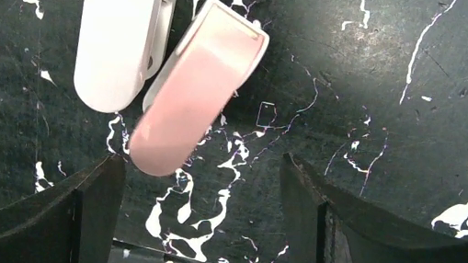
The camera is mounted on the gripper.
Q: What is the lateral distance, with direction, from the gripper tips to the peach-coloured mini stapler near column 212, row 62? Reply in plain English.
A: 5 millimeters right.
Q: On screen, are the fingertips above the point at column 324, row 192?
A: Yes.
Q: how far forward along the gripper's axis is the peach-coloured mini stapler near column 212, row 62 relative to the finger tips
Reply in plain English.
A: It's 19 millimeters.
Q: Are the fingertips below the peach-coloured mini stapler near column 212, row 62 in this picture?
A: Yes.
